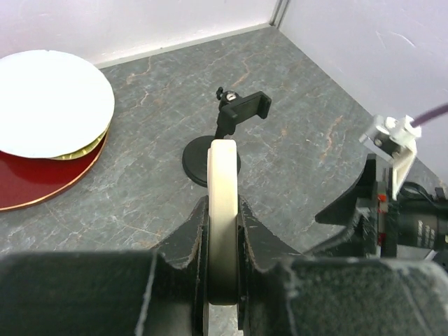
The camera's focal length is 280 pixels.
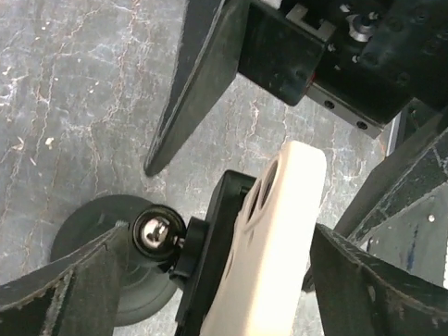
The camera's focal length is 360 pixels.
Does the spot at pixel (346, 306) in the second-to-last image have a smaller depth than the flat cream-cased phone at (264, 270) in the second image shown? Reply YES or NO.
YES.
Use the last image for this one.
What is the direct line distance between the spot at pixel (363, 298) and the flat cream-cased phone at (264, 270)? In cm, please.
~2.7 cm.
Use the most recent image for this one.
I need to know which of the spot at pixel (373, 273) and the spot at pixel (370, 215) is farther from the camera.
The spot at pixel (370, 215).
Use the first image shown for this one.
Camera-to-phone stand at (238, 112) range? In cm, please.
~36.5 cm.
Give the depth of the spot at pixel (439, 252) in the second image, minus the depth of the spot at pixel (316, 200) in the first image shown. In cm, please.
-9.5 cm.
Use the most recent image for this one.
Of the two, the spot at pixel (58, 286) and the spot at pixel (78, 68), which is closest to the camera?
The spot at pixel (58, 286).
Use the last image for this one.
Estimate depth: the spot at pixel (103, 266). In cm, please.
~11.4 cm.
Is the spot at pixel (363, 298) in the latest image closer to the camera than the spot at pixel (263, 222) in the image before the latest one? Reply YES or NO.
YES.
